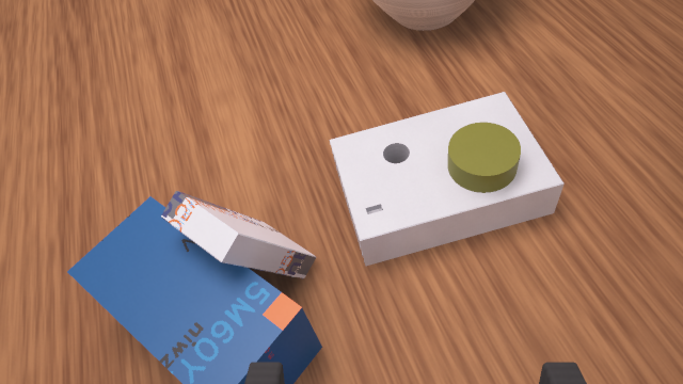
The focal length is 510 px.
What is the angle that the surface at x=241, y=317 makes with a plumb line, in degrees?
90
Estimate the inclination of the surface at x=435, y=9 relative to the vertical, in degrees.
28
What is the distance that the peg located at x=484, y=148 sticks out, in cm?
1.4
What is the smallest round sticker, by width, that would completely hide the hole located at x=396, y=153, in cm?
1.5
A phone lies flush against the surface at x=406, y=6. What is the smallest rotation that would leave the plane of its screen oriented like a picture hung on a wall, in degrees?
27
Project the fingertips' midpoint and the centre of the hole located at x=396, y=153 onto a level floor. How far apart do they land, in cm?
14.2
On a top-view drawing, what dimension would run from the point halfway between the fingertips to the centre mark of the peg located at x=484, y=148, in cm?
13.6
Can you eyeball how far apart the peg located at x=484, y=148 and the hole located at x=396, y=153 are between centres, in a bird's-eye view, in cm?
4.6
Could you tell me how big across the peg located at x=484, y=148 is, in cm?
3.5
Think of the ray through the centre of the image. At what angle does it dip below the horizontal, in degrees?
53
